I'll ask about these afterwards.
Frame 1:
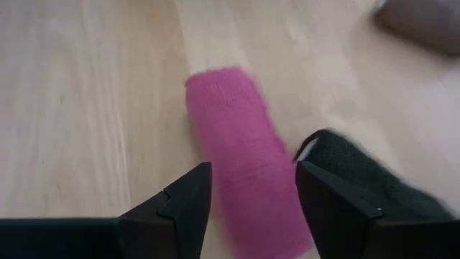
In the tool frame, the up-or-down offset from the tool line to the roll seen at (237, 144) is 0.006 m up.
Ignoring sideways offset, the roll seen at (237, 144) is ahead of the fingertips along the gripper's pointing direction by 0.016 m.
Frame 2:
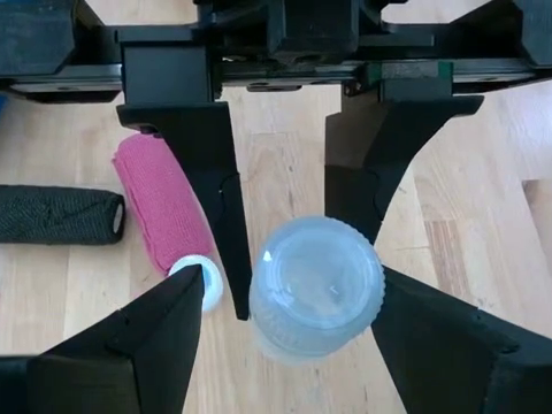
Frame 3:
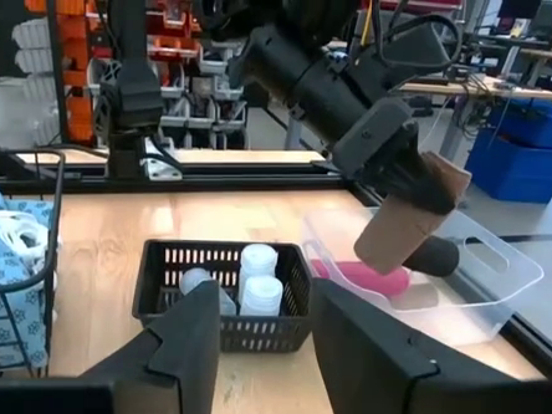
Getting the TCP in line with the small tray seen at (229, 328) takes 0.007 m left and 0.134 m down.
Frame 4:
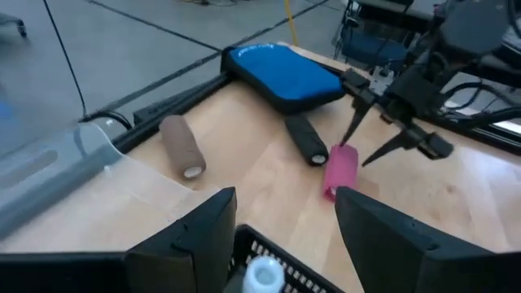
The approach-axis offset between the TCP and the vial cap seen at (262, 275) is 0.070 m.
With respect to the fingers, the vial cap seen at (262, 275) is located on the left.
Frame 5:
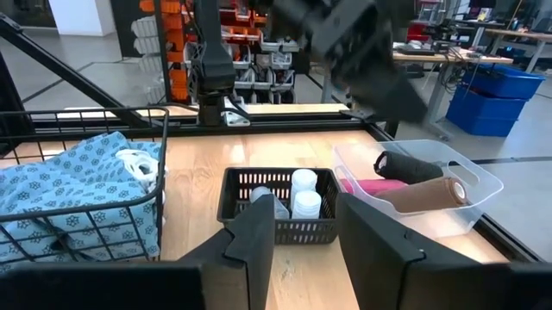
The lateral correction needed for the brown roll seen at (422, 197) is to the right.
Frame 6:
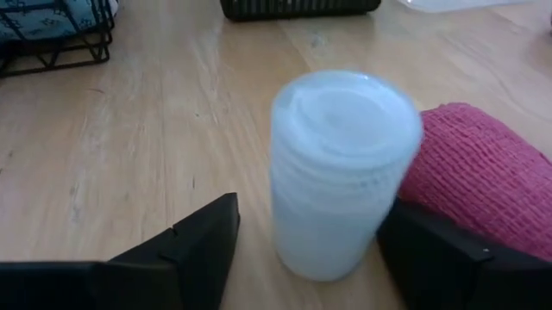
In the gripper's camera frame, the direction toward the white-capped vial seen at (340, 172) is up.
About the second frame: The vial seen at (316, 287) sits 0.027 m from the gripper's fingertips.
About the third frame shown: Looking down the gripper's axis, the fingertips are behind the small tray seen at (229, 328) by 0.177 m.
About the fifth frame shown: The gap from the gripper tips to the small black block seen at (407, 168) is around 0.363 m.
